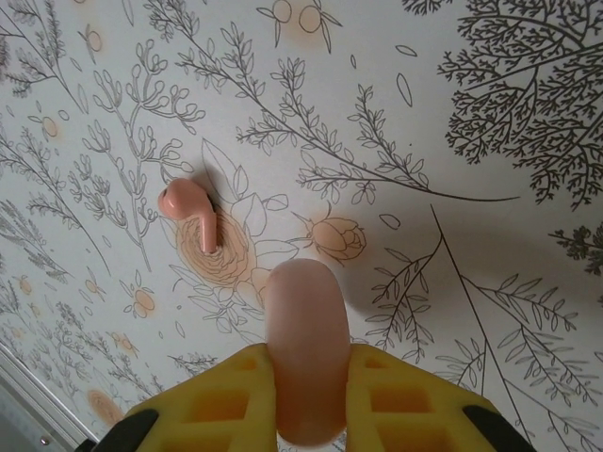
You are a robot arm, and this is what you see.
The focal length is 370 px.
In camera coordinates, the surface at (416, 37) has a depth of 0.09 m.
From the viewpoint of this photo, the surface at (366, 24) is 0.10 m away.
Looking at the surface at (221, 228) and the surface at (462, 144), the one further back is the surface at (221, 228).
